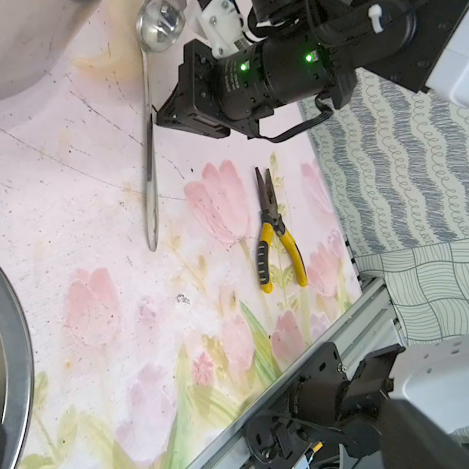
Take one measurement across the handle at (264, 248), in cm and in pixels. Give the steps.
True size ≈ 8.5 cm
Endpoints: (264, 291), (265, 222)
Size in pixels = √((265 - 264)² + (291 - 222)²) = 69 px
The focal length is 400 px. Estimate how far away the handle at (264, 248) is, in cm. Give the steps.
Depth = focal length × true size / size in pixels = 400 × 8.5 / 69 = 49.3 cm
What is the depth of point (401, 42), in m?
0.251
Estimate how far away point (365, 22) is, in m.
0.260
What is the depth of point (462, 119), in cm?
57.7
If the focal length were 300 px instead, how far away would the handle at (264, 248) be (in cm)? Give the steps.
Depth = focal length × true size / size in pixels = 300 × 8.5 / 69 = 37.0 cm
